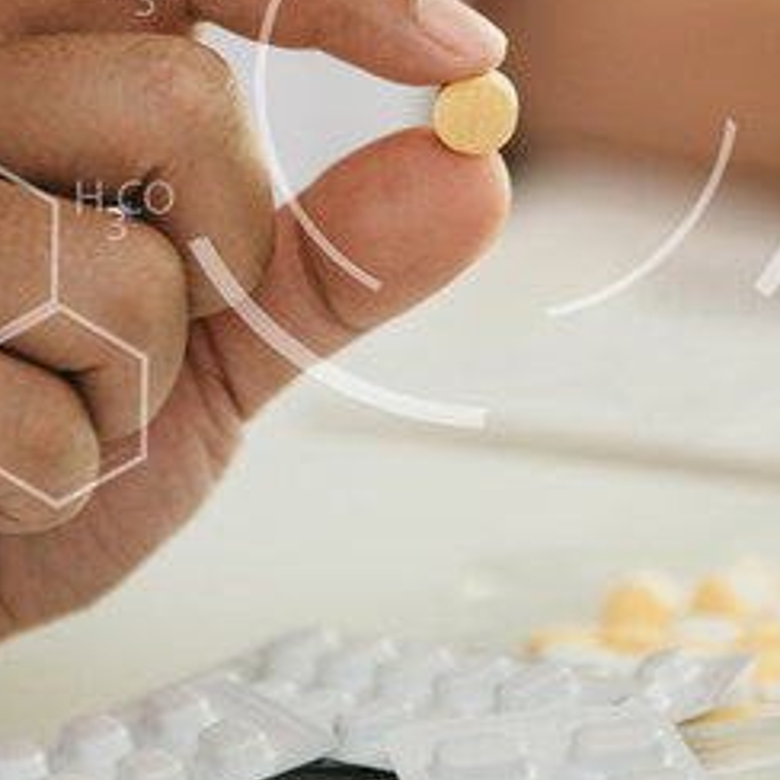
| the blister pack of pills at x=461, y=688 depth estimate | 16 inches |
